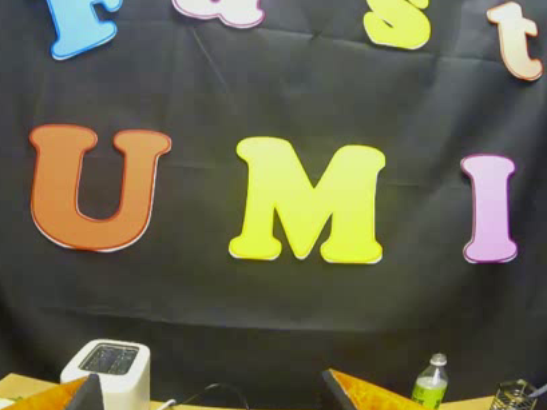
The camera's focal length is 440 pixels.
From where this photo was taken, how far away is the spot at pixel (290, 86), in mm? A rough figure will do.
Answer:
930 mm
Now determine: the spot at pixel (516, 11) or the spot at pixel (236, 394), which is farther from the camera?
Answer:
The spot at pixel (516, 11)
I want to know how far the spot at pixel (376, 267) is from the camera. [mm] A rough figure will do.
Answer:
919 mm
